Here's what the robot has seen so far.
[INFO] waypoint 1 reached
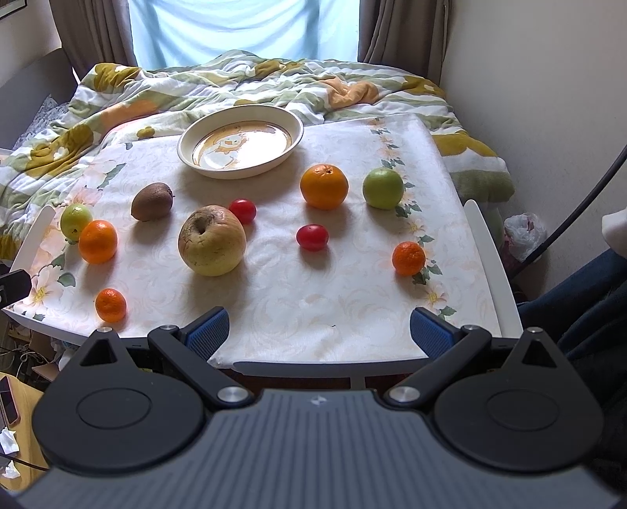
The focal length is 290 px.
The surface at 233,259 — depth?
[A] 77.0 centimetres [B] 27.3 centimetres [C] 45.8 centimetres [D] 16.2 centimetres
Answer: [B] 27.3 centimetres
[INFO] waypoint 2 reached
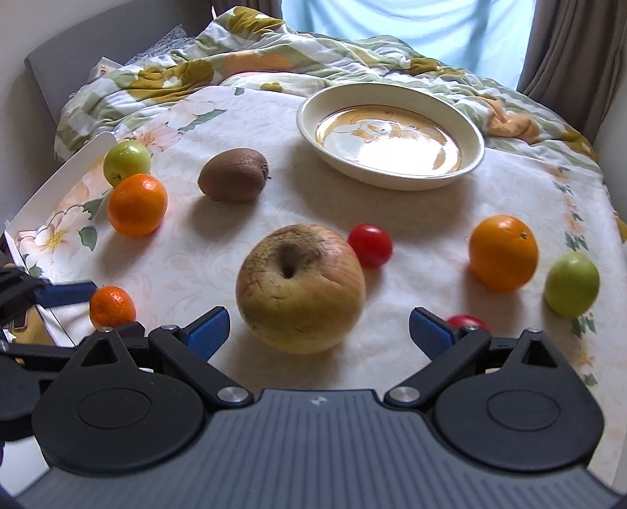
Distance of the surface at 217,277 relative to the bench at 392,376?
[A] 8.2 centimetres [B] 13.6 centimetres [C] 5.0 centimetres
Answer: [B] 13.6 centimetres
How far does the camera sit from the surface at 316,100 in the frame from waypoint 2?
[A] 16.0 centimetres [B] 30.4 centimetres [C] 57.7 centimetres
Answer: [B] 30.4 centimetres
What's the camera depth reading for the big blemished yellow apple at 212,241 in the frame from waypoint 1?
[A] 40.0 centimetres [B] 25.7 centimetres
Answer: [B] 25.7 centimetres
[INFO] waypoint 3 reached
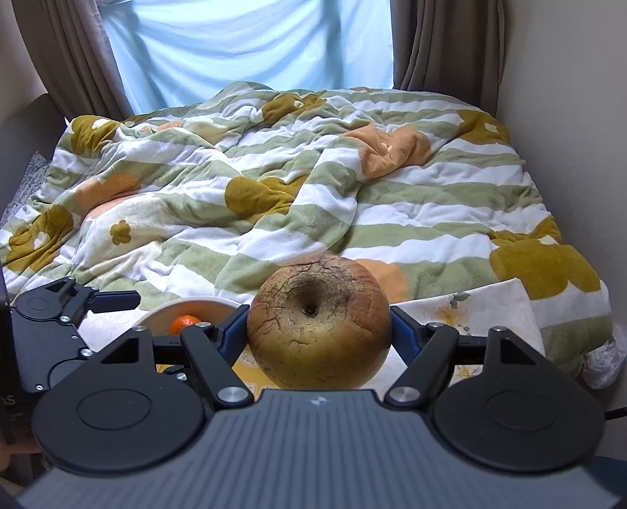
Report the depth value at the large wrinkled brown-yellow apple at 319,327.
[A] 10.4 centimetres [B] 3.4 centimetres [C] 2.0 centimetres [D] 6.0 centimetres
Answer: [A] 10.4 centimetres
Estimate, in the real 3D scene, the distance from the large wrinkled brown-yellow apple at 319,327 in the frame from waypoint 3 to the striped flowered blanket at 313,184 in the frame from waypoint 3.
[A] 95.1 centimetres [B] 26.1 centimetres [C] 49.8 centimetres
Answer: [C] 49.8 centimetres
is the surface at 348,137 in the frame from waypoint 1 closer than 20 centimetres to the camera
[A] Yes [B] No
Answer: [B] No
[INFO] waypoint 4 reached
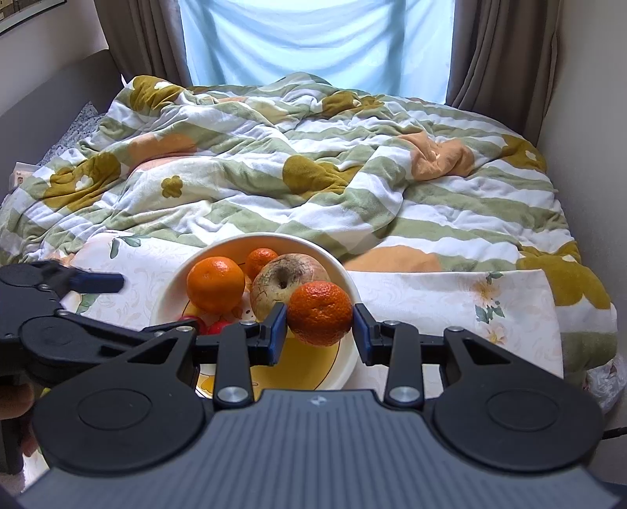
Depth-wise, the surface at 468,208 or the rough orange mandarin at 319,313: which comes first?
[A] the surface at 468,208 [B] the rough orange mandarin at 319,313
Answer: [B] the rough orange mandarin at 319,313
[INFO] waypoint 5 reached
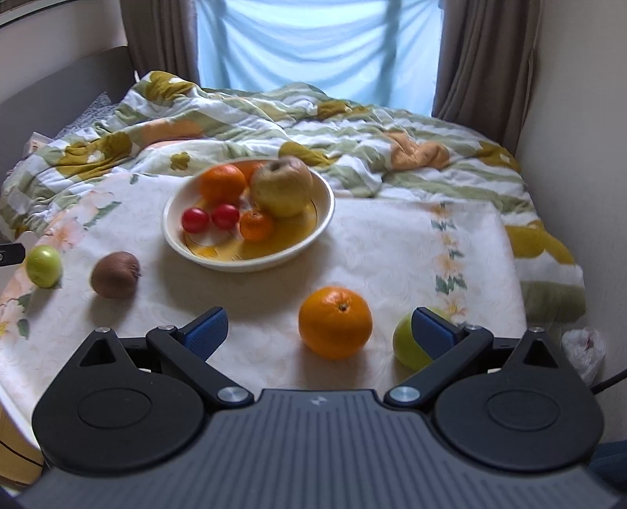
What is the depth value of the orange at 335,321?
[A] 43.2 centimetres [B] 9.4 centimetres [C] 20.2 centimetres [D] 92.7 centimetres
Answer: [C] 20.2 centimetres
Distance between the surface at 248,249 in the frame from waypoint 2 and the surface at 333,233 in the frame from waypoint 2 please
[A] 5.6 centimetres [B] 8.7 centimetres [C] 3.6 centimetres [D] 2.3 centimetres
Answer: [B] 8.7 centimetres
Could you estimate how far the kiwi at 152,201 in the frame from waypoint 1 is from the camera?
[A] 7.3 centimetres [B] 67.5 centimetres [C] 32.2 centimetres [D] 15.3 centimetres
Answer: [C] 32.2 centimetres
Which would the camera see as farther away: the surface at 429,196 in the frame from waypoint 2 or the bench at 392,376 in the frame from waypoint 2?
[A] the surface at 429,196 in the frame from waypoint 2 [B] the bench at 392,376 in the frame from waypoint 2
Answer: [A] the surface at 429,196 in the frame from waypoint 2
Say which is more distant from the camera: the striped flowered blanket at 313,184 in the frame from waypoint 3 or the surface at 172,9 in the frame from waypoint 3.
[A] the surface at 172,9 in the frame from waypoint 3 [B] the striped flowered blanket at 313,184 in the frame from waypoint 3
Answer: [A] the surface at 172,9 in the frame from waypoint 3
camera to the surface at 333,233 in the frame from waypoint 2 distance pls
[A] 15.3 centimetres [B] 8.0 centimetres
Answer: [A] 15.3 centimetres
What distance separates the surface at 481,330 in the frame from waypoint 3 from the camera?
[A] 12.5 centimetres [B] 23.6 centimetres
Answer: [B] 23.6 centimetres
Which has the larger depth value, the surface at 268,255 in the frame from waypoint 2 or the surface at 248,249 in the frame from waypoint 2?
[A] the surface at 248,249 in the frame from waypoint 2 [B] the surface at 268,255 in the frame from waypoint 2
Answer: [A] the surface at 248,249 in the frame from waypoint 2
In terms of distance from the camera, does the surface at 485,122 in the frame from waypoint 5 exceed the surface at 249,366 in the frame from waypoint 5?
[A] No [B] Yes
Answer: [B] Yes
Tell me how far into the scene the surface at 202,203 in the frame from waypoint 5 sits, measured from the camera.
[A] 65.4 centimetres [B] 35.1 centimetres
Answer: [B] 35.1 centimetres
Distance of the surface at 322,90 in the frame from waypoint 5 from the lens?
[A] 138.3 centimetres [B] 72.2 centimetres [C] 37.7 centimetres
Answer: [A] 138.3 centimetres
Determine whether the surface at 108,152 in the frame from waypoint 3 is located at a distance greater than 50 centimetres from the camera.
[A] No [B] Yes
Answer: [B] Yes
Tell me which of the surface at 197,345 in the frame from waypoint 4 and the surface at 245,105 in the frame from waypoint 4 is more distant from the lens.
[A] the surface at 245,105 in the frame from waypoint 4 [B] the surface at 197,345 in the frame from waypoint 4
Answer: [A] the surface at 245,105 in the frame from waypoint 4
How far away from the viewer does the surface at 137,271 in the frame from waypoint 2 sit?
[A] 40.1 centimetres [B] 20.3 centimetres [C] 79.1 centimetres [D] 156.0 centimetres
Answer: [B] 20.3 centimetres
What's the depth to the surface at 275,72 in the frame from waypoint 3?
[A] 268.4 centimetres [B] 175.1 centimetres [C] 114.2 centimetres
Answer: [C] 114.2 centimetres
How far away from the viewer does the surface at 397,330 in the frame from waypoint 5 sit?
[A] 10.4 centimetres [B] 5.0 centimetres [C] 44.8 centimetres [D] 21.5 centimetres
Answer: [D] 21.5 centimetres
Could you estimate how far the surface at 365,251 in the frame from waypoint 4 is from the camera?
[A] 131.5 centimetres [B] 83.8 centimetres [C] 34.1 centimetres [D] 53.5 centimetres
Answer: [D] 53.5 centimetres
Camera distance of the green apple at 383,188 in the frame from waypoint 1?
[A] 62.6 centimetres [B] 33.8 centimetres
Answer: [B] 33.8 centimetres
